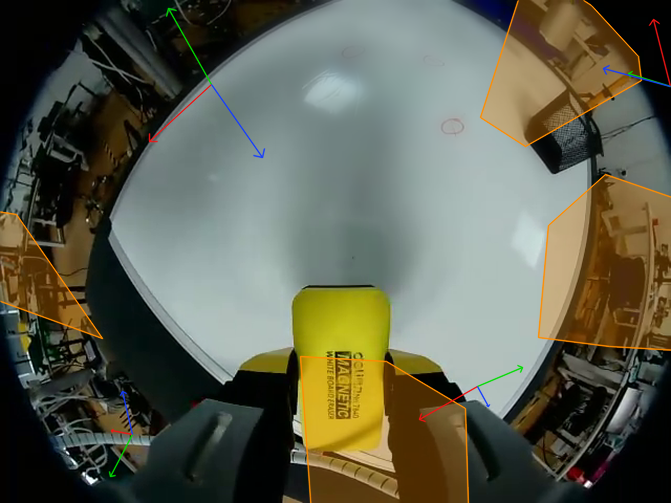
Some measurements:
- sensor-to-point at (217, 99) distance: 18 centimetres
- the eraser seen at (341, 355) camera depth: 9 centimetres
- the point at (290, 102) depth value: 18 centimetres
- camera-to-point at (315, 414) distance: 9 centimetres
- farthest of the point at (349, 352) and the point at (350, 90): The point at (350, 90)
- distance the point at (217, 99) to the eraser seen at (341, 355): 29 centimetres
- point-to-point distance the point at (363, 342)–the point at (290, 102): 22 centimetres
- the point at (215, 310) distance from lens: 17 centimetres
